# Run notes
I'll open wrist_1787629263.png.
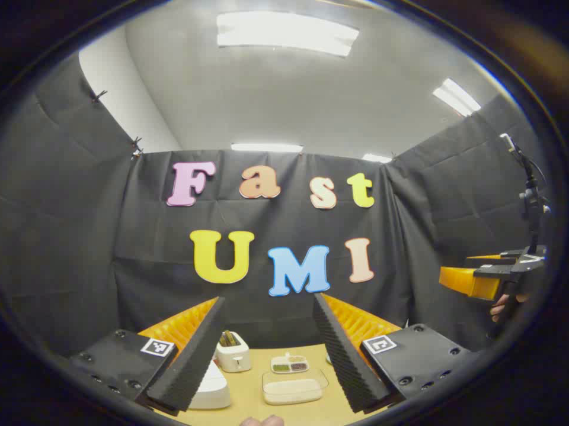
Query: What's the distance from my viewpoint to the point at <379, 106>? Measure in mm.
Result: 2092mm
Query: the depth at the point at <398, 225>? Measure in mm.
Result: 1064mm
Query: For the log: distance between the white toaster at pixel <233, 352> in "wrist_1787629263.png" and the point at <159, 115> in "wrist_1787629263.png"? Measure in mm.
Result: 3411mm
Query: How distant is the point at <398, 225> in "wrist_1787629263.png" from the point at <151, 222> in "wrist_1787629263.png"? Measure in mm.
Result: 1569mm
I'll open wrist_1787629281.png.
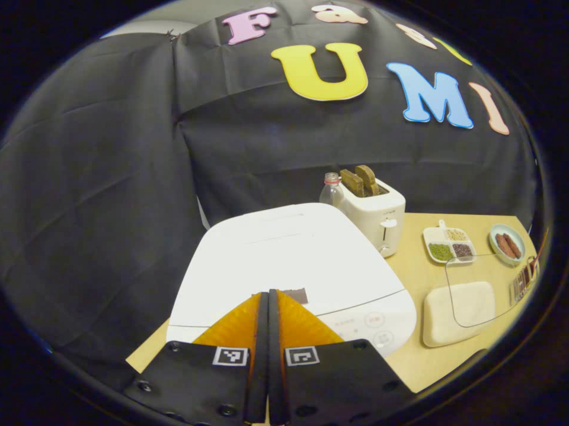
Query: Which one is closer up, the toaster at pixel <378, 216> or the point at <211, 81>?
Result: the toaster at pixel <378, 216>
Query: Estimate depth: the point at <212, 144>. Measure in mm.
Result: 753mm
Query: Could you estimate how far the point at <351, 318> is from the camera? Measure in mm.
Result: 133mm
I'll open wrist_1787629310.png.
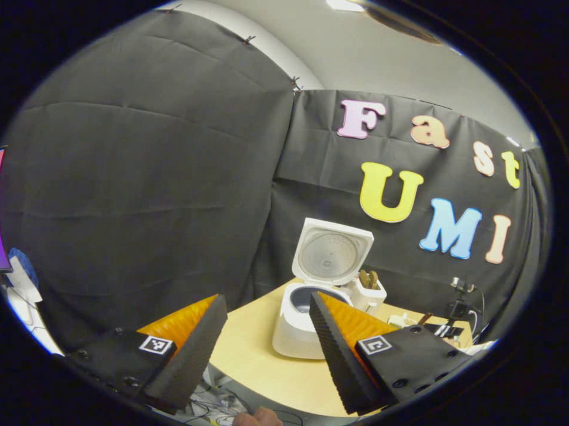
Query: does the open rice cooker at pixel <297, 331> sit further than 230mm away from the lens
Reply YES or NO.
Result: YES
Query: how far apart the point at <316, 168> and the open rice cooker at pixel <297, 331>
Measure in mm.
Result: 1025mm
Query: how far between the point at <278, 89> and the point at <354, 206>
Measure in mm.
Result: 1045mm
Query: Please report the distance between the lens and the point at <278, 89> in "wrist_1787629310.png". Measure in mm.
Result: 1070mm
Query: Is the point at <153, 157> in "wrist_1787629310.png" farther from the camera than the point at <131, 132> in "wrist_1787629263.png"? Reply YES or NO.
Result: NO
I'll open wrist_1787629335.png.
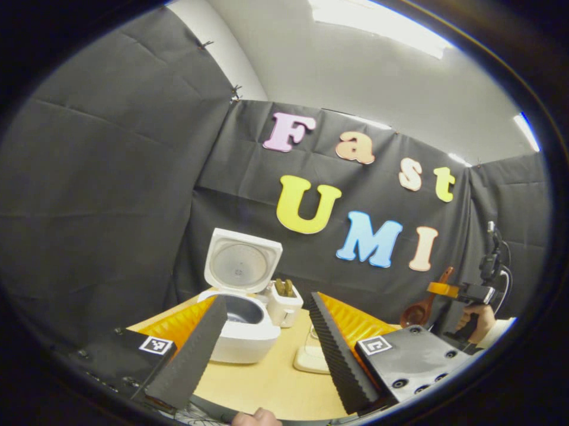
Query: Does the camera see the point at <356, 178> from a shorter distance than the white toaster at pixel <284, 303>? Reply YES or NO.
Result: NO
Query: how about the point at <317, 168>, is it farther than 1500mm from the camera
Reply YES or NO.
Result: NO
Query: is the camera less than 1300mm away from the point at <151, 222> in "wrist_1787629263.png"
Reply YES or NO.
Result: YES
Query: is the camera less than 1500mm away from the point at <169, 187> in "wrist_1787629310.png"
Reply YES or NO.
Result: YES
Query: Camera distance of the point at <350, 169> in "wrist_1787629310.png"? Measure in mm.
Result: 1066mm
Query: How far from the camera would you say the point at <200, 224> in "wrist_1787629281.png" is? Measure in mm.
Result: 870mm
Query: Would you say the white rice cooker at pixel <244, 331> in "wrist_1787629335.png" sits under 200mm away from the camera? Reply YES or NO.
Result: NO
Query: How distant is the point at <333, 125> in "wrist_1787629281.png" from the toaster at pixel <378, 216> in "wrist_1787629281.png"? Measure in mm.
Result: 450mm
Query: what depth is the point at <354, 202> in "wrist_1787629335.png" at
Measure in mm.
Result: 1095mm
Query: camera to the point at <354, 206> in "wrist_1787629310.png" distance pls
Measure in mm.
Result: 1049mm
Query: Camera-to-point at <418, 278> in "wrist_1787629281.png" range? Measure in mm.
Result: 344mm
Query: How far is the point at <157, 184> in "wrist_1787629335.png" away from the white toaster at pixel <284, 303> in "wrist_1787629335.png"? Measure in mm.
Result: 915mm
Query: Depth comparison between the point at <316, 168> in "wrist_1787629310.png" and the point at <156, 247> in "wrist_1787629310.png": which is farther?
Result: the point at <316, 168> in "wrist_1787629310.png"
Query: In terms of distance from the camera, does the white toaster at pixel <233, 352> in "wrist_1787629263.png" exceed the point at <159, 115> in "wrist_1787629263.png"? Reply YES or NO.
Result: NO
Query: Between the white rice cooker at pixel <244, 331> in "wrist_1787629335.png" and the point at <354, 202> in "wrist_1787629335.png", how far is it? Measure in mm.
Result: 967mm
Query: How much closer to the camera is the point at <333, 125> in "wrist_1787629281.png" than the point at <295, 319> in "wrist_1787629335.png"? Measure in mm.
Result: 216mm
